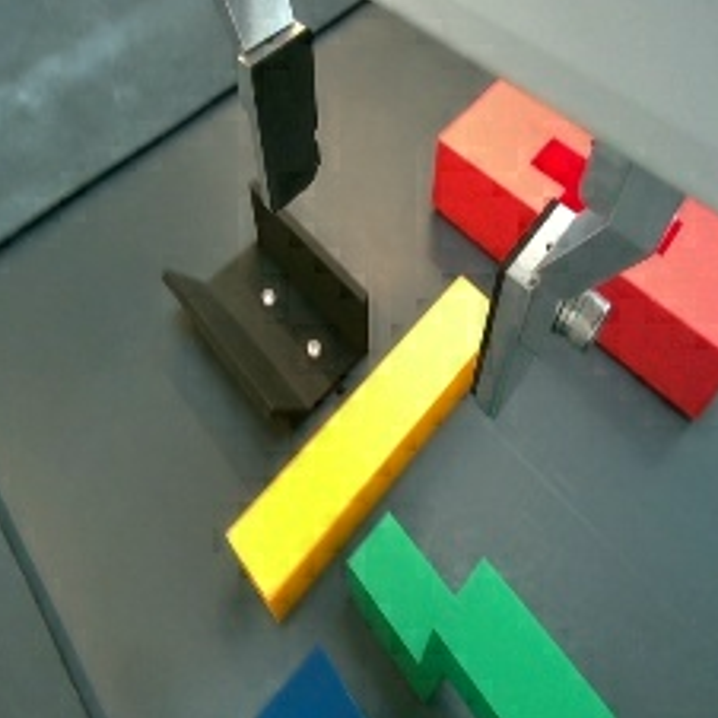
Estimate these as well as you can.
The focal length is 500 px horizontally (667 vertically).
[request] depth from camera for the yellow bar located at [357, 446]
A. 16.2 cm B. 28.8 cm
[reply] B. 28.8 cm
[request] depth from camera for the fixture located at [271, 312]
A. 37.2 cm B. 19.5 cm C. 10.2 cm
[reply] A. 37.2 cm
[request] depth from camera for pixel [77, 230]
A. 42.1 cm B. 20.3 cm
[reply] A. 42.1 cm
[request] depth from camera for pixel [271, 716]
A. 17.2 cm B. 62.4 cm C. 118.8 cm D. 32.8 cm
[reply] A. 17.2 cm
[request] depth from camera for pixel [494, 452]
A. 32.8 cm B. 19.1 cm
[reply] A. 32.8 cm
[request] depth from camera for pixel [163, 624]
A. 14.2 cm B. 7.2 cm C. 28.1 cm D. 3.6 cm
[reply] C. 28.1 cm
